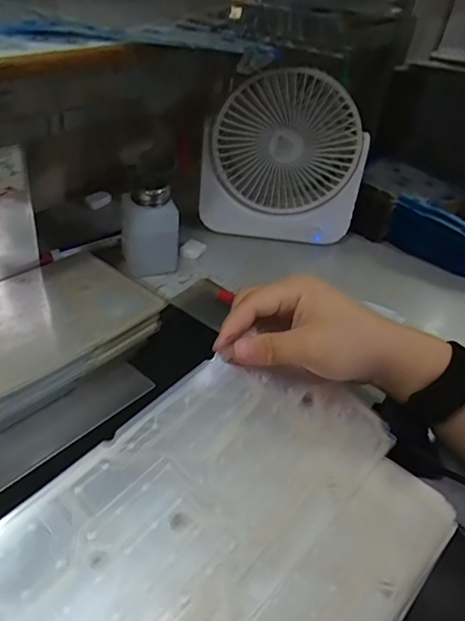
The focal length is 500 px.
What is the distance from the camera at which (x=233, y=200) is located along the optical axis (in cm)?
62.2

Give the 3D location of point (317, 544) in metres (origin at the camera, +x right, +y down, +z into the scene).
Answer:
(0.050, 0.137, 0.295)

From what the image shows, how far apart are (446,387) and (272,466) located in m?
0.132

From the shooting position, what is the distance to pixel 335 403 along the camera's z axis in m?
0.371

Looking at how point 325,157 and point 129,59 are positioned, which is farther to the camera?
point 325,157

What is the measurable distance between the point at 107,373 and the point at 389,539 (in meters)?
0.259

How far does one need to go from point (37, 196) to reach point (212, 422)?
0.504 metres

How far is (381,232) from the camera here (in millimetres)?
671

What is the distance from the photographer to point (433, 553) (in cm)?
30.4

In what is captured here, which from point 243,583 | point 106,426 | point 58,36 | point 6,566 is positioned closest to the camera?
point 6,566

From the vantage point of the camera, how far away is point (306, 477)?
327mm

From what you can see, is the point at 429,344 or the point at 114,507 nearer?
the point at 114,507

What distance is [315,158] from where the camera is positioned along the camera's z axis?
23.43 inches

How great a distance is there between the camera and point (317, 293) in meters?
0.359

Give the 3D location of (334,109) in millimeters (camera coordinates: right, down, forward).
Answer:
(118, -233, 586)

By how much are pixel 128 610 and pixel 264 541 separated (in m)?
0.082

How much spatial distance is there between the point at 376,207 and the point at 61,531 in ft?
1.809

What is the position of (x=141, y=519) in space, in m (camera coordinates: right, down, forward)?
(-0.050, 0.115, 0.278)

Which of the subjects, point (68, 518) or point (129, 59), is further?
point (129, 59)

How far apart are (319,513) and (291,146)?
0.411 meters

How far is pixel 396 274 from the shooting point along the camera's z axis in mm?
642

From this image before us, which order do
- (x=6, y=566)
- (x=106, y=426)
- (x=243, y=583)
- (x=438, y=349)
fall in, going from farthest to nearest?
(x=106, y=426) > (x=438, y=349) > (x=243, y=583) > (x=6, y=566)

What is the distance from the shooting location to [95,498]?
0.908 ft
